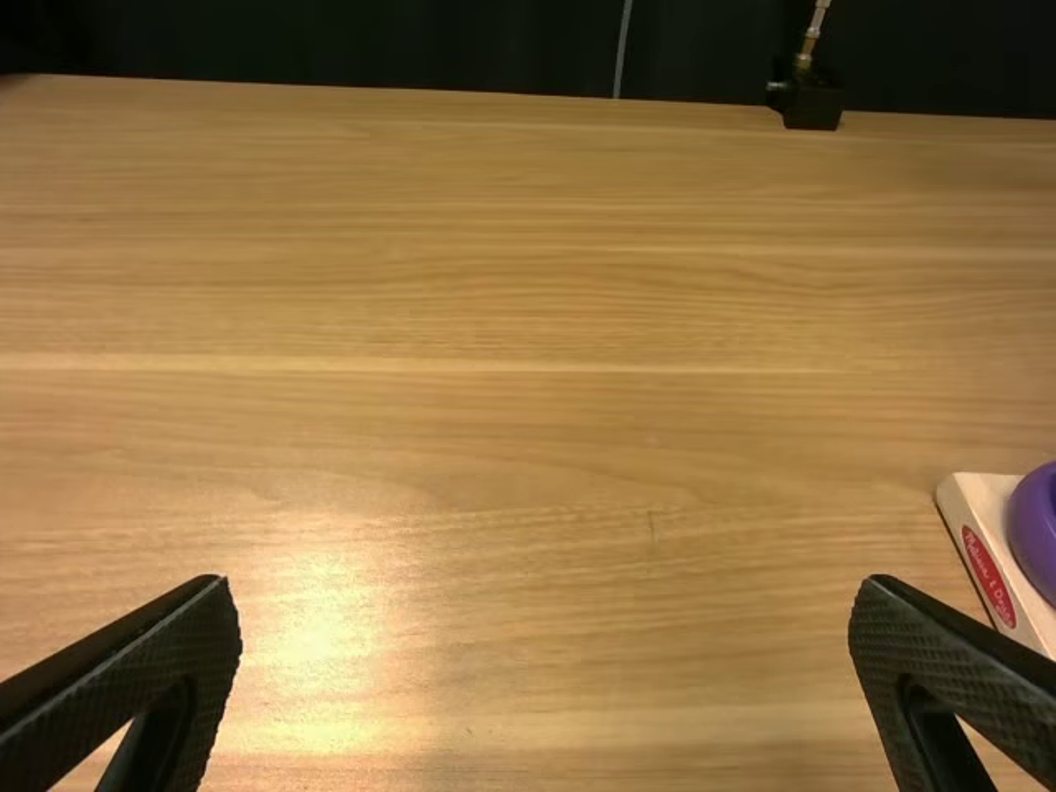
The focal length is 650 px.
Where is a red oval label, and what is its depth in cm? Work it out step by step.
Location: (992, 584)
Edge pixels: (962, 526), (1013, 628)
Size in pixels = sqrt((1013 - 962)^2 + (628 - 526)^2) = 114 px
True size: about 3.9 cm
Distance = focal length * true size / size in pixels = 650 * 3.9 / 114 = 22.2 cm
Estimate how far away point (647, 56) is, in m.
0.564
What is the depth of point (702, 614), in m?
0.224
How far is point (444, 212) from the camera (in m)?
0.410
